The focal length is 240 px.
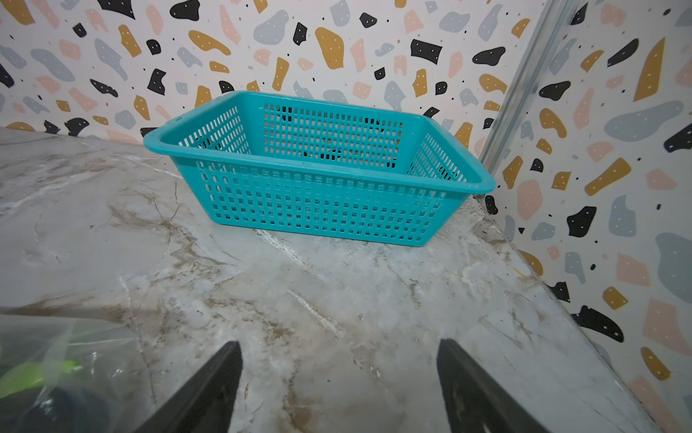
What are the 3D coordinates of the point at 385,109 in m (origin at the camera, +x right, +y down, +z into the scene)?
(0.085, -0.185, 0.461)

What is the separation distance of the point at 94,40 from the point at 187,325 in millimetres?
501

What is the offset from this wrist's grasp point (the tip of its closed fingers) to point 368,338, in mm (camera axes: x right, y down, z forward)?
(25, 52, 120)

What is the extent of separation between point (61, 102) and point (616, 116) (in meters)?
0.881

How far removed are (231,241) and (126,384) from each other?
14.5cm

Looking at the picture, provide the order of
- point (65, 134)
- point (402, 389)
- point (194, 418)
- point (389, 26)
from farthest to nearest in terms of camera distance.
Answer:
point (65, 134) → point (389, 26) → point (402, 389) → point (194, 418)

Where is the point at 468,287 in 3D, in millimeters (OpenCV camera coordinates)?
(144, 78, 274)

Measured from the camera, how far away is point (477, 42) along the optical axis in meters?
0.402

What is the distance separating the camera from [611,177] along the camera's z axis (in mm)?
294

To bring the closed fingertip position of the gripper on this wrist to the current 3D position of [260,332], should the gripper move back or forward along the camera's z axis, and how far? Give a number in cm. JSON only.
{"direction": "forward", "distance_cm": 11.3}

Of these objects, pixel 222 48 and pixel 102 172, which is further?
pixel 222 48

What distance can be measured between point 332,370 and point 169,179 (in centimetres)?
35.7

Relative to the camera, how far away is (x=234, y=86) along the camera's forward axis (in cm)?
44.5

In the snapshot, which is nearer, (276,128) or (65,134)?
(276,128)

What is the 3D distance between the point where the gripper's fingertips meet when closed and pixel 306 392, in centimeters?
11.2

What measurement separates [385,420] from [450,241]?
9.01 inches

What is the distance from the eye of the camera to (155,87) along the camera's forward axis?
1.459ft

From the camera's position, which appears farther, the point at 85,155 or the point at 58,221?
the point at 85,155

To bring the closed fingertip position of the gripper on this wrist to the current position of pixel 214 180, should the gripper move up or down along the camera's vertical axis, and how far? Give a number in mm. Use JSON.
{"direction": "up", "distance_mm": 83}

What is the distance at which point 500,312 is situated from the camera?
0.252 m

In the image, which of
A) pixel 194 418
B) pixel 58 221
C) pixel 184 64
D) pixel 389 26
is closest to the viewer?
pixel 194 418

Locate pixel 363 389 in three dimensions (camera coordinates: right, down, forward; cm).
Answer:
(1.7, 12.4, 18.3)

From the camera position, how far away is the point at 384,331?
0.724 ft

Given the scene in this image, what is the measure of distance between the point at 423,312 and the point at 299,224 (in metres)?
0.165

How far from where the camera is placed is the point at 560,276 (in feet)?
1.124

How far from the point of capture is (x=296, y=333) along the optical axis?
0.210m

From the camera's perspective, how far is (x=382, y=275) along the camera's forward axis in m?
0.272
